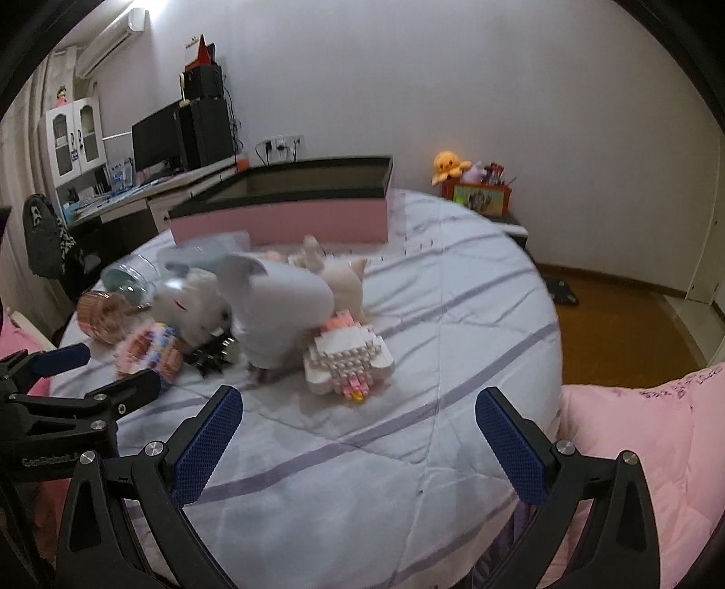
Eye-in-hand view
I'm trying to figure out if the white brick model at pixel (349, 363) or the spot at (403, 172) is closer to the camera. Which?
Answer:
Measured from the camera, the closer of the white brick model at pixel (349, 363) and the spot at (403, 172) is the white brick model at pixel (349, 363).
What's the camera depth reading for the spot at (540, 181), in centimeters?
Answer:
The depth at the spot at (540, 181) is 116.2 cm.
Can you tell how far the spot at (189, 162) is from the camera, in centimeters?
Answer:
Judging by eye, the spot at (189, 162) is 106.9 cm from the camera.
